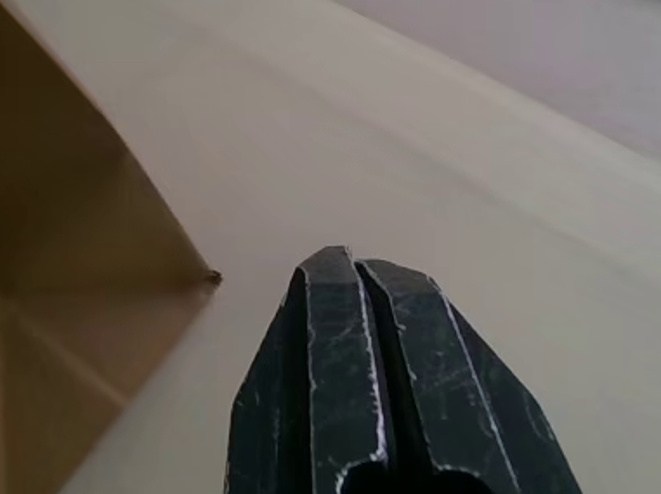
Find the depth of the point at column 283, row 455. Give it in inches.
2.4 inches.
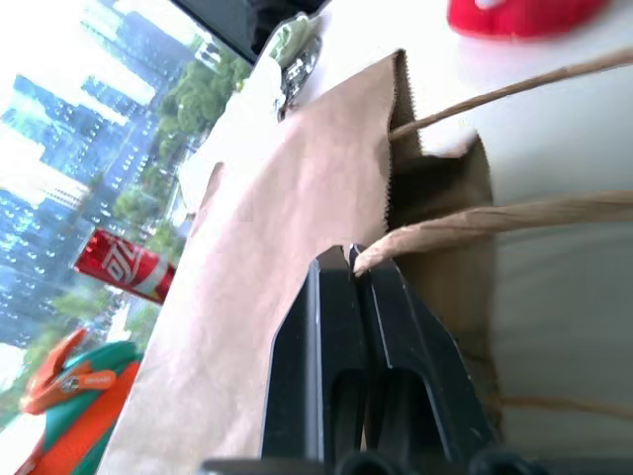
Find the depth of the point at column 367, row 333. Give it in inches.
2.7 inches.
